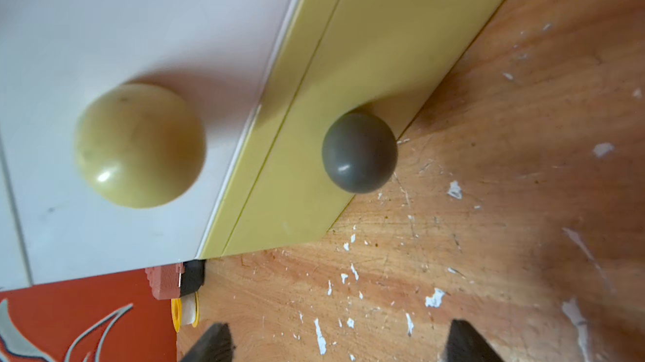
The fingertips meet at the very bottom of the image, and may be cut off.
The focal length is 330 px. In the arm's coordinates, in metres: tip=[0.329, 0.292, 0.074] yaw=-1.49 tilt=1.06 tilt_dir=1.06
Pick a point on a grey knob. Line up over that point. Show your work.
Grey knob: at (359, 144)
Going straight down, the gripper lands at: (468, 299)
Gap right in the picture ≈ -0.013 m
Gap up in the picture ≈ 0.054 m
Picture right, in the arm's axes = (cos(yaw), sin(yaw)) = (cos(-1.49), sin(-1.49)) = (0.081, -0.997)
Picture up, in the arm's axes = (-sin(yaw), cos(yaw)) = (0.997, 0.081)
Move = gap right × picture right + gap up × picture up = -0.013 × (0.081, -0.997) + 0.054 × (0.997, 0.081) = (0.053, 0.017) m
Goal = tip + move = (0.329, 0.292) + (0.053, 0.017) = (0.382, 0.309) m
Length of the move = √(0.053² + 0.017²) = 0.056 m
Lined up before the move (within 0.02 m)? 0.056 ≥ 0.02, so no
